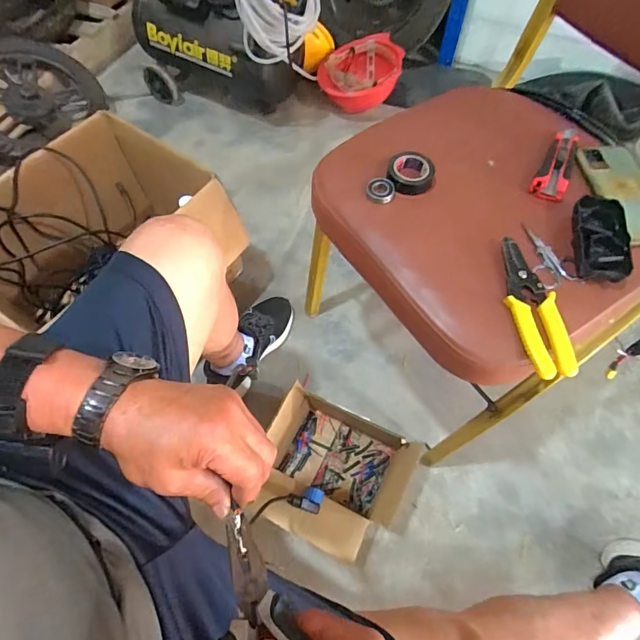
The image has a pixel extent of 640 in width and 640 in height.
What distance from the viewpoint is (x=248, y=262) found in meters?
0.985

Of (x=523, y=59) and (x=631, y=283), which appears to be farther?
(x=523, y=59)

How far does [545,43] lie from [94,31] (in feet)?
4.490

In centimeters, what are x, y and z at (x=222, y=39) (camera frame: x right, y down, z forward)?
(-23.7, -68.7, 101.0)

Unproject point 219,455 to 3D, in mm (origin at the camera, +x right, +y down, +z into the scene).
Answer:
(-65, 88, 268)

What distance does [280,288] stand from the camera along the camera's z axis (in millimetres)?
969

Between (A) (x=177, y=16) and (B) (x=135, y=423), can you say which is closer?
(B) (x=135, y=423)

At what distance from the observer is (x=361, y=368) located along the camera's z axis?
87.7cm

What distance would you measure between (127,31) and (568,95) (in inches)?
52.11

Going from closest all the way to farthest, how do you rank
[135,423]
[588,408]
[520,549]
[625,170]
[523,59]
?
[135,423] < [625,170] < [523,59] < [520,549] < [588,408]

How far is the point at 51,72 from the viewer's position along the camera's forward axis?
118.3cm

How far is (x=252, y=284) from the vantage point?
3.234ft

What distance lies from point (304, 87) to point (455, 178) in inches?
32.78

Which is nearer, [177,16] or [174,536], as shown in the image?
[174,536]

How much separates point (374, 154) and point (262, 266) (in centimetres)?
50.4

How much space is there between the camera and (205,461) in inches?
10.53

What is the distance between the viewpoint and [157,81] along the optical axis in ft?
4.116

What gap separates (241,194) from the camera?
3.588 feet

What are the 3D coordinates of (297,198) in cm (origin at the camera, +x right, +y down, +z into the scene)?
(-5.9, -32.5, 110.2)

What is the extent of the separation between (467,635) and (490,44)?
5.163ft

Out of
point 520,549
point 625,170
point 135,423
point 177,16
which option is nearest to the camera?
point 135,423

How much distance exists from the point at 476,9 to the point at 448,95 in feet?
2.973

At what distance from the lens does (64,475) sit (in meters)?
0.355
